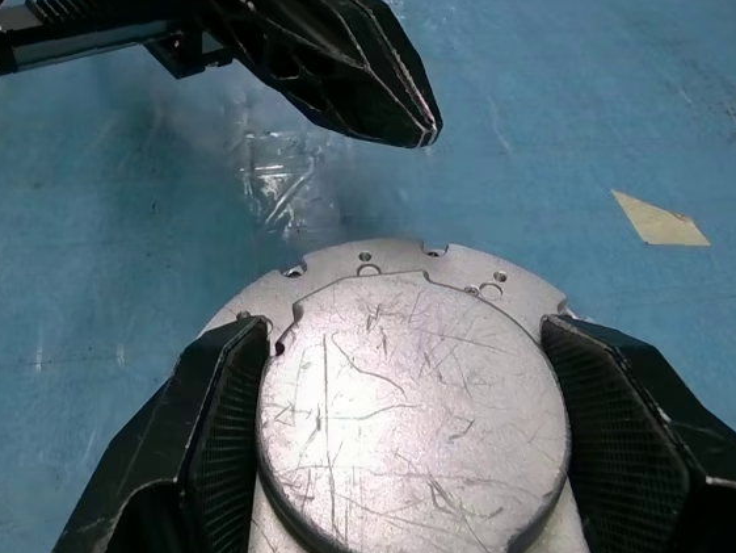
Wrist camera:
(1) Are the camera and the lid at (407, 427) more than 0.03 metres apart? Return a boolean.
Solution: True
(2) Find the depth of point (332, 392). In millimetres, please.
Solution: Roughly 83 millimetres.
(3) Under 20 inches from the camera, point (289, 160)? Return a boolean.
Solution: True
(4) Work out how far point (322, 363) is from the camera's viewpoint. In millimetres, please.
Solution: Depth: 88 millimetres.
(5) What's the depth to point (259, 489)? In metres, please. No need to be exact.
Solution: Looks like 0.08 metres.
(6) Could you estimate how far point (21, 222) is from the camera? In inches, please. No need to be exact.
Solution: Estimated at 7 inches.
